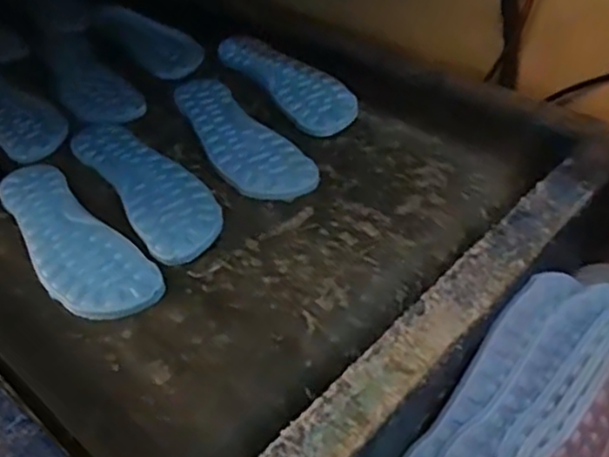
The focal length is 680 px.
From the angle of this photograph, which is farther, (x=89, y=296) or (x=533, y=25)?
(x=533, y=25)

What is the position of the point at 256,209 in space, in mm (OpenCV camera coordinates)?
(-44, -17, 616)

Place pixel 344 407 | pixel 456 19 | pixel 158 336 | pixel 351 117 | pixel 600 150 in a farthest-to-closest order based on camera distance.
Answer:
pixel 456 19, pixel 351 117, pixel 600 150, pixel 158 336, pixel 344 407

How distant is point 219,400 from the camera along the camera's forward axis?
472 mm

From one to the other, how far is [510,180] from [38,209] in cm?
44.0

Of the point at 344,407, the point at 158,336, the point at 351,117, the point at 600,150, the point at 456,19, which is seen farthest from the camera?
the point at 456,19

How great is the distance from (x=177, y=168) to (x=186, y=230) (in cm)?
8.6

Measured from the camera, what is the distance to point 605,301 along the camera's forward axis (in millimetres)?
554

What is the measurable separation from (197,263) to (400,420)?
0.213 metres

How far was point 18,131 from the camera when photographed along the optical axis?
729mm

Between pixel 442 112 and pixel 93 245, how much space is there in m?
0.370

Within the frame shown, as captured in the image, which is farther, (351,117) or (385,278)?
(351,117)

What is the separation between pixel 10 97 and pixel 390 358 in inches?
21.52

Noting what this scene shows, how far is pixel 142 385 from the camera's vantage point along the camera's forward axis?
47.8cm

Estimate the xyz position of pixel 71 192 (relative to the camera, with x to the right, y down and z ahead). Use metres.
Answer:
(-0.225, -0.034, 0.647)

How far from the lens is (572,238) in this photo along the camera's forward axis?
58.5cm

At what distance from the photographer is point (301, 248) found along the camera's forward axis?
57.1 cm

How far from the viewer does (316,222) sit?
0.595 m

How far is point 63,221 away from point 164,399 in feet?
0.732

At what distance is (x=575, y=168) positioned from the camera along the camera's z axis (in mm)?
620

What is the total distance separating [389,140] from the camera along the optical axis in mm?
693

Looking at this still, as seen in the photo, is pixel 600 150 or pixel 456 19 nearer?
pixel 600 150

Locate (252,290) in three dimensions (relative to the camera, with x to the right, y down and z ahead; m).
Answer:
(-0.041, 0.049, 0.539)
